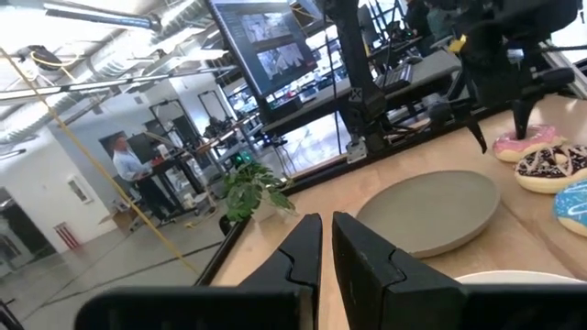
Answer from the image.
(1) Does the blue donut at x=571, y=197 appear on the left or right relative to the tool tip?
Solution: Right
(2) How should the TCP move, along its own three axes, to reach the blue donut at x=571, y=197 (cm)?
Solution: Right by 26.9 cm; down by 7.4 cm; forward by 17.4 cm
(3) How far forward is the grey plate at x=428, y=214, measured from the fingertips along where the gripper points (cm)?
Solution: 27.8 cm
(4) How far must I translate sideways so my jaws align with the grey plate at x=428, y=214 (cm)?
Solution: Right by 17.8 cm
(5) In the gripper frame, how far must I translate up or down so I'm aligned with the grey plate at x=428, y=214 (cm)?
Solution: Down by 15.0 cm
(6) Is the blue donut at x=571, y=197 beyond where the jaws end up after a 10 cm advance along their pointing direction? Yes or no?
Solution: Yes
